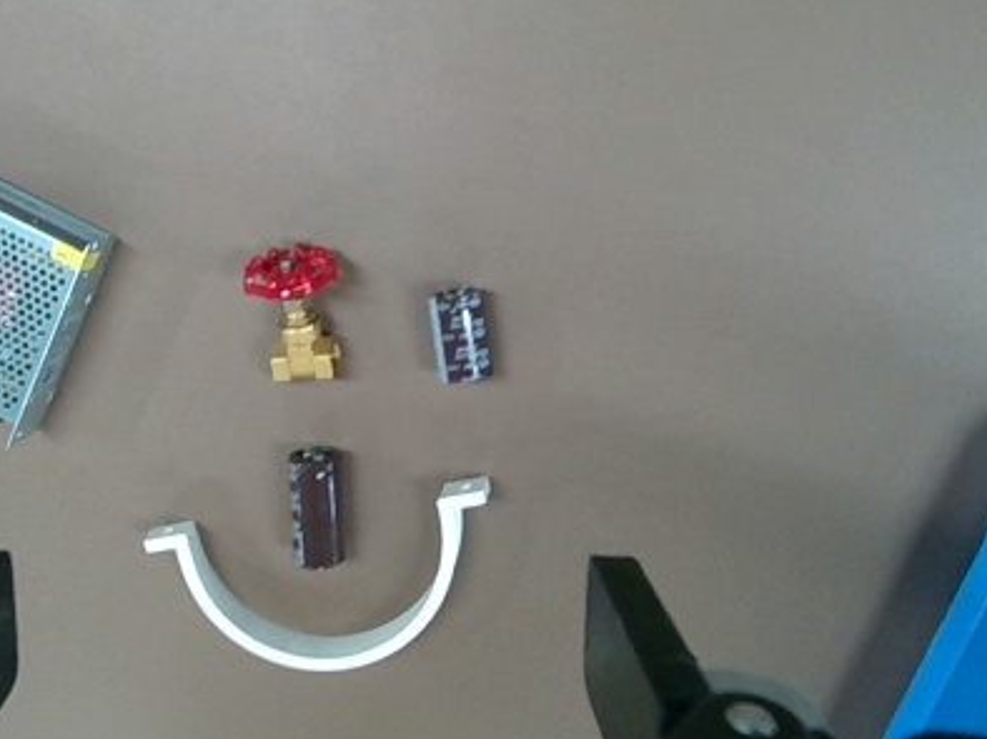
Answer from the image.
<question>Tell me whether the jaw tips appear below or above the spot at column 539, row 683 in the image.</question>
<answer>Above.</answer>
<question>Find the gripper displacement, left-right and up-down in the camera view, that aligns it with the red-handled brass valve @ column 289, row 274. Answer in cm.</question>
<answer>2.8 centimeters to the left, 1.4 centimeters up.</answer>
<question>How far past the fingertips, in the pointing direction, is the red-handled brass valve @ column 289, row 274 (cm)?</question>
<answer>Approx. 34.6 centimeters.</answer>
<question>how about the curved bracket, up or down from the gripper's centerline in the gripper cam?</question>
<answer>Down.</answer>
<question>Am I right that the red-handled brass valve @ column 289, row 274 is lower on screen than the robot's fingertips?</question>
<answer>No.</answer>
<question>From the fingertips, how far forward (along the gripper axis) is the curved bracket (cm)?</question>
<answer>Approx. 37.3 centimeters.</answer>
